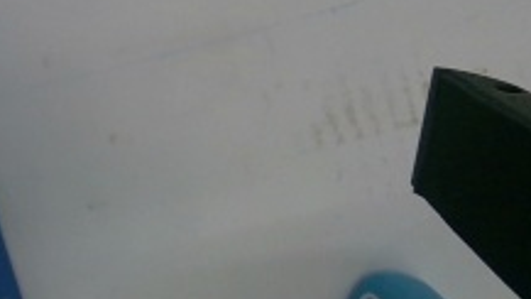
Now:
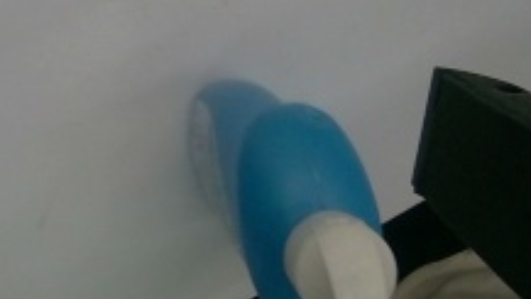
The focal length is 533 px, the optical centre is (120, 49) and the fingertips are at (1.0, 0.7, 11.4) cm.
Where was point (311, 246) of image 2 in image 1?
out of view
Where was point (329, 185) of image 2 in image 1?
out of view
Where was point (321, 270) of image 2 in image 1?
out of view
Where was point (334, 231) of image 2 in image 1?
out of view
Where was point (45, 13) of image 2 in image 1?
[228, 149]
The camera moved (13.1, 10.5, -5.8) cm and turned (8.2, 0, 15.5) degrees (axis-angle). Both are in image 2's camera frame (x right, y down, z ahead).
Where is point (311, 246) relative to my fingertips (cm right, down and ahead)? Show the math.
In image 1: out of view, so can't triangulate
Depth ≈ 16.4 cm
Right of the camera = (x − centre x) × depth / focal length = (311 − 120) × 16.4 / 533 = 5.9 cm
Down from the camera = (y − centre y) × depth / focal length = (246 − 49) × 16.4 / 533 = 6.1 cm
Offset = (right, down, depth) − fingertips = (5.9, 6.1, 16.4) − (1.0, 0.7, 11.4) = (4.9, 5.4, 5.0) cm
If I closed now, would that point be between the fingertips? no
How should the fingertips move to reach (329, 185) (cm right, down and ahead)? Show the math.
In image 1: out of view, so can't triangulate
Depth ≈ 18.8 cm
Right of the camera = (x − centre x) × depth / focal length = (329 − 120) × 18.8 / 533 = 7.4 cm
Down from the camera = (y − centre y) × depth / focal length = (185 − 49) × 18.8 / 533 = 4.8 cm
Offset = (right, down, depth) − fingertips = (7.4, 4.8, 18.8) − (1.0, 0.7, 11.4) = (6.4, 4.1, 7.4) cm
If I closed now, would that point be between the fingertips? no
